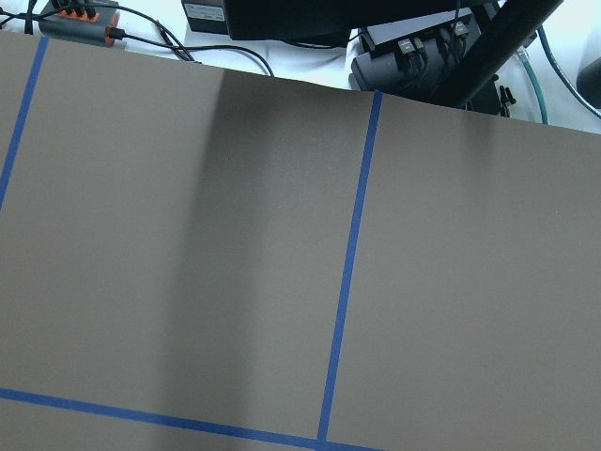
The distance between the camera and the point at (x=298, y=427) comes out to 467 mm.
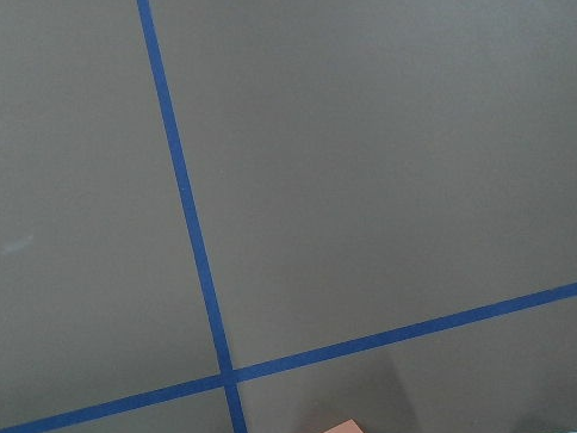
The distance between the camera and the point at (x=284, y=313) comes out to 445 mm.
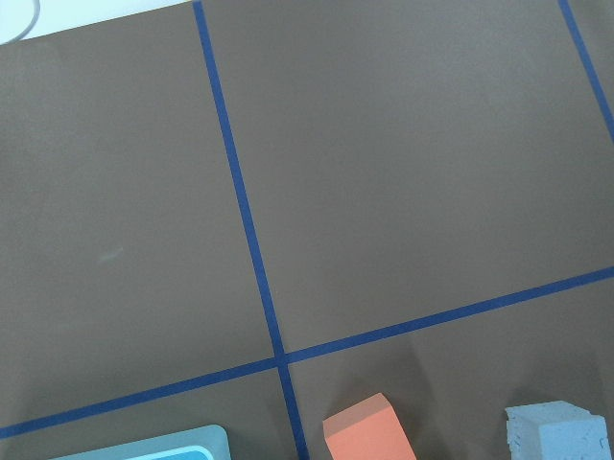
The distance between the camera and the point at (x=457, y=304) comes out to 448 mm.
